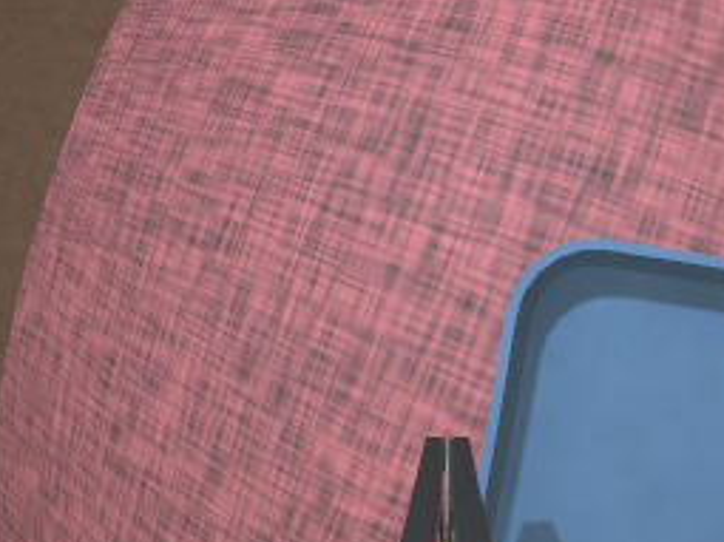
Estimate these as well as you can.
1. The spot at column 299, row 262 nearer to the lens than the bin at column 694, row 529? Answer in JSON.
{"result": false}
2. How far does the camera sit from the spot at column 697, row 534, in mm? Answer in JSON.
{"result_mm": 221}
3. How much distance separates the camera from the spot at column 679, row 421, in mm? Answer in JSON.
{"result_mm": 232}
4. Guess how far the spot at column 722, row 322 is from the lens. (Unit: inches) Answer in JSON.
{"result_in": 9.0}
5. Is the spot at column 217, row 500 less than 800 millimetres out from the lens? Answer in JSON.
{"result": true}
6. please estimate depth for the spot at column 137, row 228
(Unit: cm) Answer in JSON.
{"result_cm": 37.4}
